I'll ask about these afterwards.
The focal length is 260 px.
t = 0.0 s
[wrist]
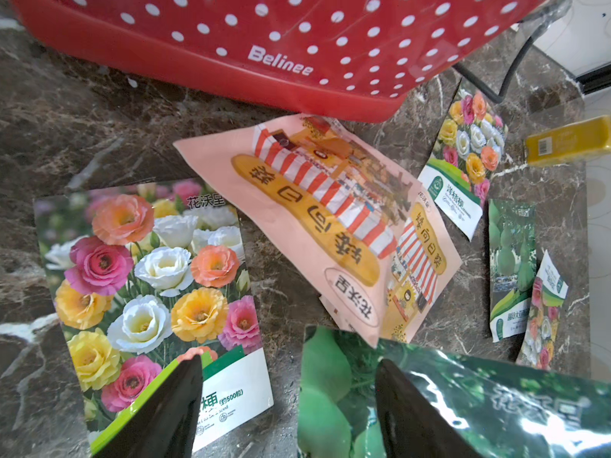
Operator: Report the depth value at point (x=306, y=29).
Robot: 0.136 m
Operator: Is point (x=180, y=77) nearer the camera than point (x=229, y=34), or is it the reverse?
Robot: Point (x=229, y=34)
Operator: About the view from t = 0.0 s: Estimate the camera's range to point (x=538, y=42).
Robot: 0.499 m
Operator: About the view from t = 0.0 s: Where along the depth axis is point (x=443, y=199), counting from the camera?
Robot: 0.317 m
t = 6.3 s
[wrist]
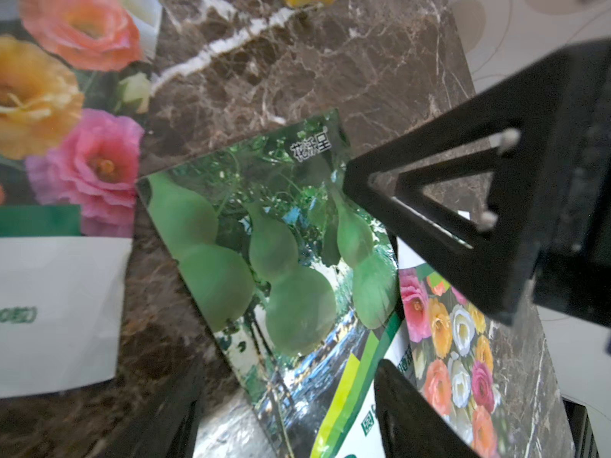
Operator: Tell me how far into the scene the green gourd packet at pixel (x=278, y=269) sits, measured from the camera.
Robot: 0.119 m
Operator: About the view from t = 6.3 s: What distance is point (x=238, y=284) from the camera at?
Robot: 0.107 m
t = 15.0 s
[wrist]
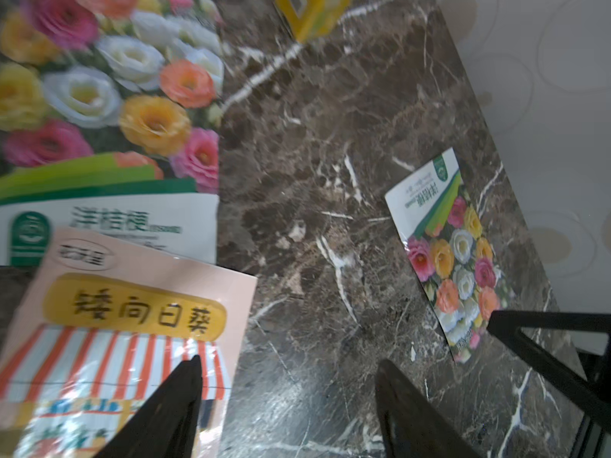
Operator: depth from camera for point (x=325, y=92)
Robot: 0.221 m
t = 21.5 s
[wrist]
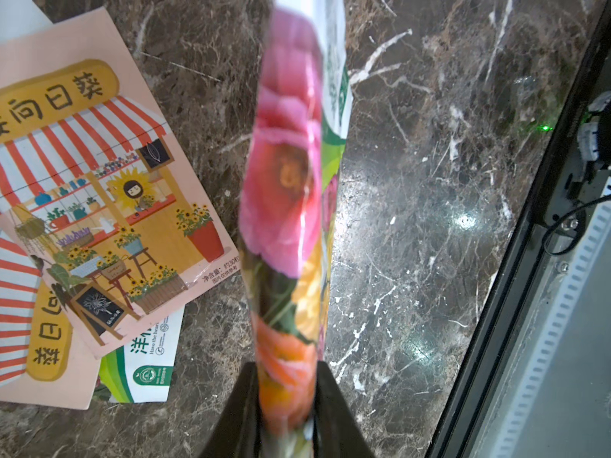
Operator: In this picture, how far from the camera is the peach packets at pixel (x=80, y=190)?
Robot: 0.147 m
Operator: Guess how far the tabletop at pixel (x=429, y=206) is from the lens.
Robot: 0.242 m
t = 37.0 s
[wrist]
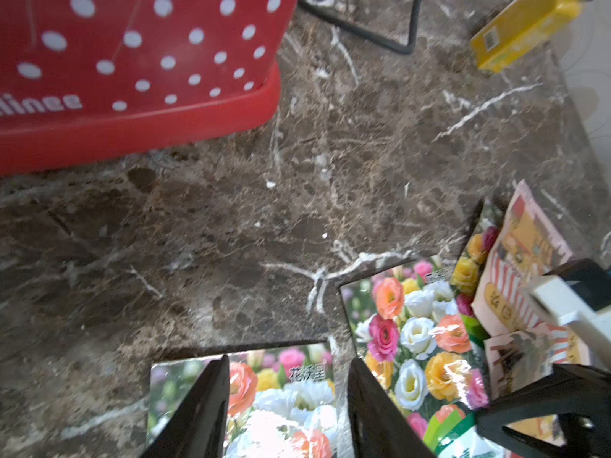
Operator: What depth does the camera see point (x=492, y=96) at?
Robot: 0.346 m
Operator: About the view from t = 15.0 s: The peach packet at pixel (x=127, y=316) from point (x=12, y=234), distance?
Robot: 0.066 m
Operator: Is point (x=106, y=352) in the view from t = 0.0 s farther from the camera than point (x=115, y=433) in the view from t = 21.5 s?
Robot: No
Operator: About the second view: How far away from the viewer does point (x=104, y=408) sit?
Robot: 0.079 m
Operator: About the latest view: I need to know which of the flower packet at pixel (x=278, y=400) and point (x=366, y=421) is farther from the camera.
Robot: The flower packet at pixel (x=278, y=400)
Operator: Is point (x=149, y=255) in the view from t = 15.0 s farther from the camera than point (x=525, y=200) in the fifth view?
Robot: No
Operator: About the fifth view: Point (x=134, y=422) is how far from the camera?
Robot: 0.133 m
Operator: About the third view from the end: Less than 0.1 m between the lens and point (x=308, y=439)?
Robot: No
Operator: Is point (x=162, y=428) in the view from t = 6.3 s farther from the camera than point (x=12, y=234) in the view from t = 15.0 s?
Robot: No
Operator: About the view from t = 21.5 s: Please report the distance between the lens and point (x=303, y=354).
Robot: 0.060 m
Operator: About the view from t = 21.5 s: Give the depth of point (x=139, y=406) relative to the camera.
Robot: 0.186 m
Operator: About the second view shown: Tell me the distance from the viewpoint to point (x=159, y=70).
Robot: 0.099 m
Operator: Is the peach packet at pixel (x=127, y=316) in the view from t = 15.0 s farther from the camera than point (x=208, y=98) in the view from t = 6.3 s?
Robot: Yes
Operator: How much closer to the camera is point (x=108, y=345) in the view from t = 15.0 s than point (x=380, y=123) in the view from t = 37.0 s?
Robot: 0.130 m
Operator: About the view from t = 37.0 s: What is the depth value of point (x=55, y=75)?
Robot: 0.090 m
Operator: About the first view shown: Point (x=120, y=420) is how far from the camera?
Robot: 0.150 m
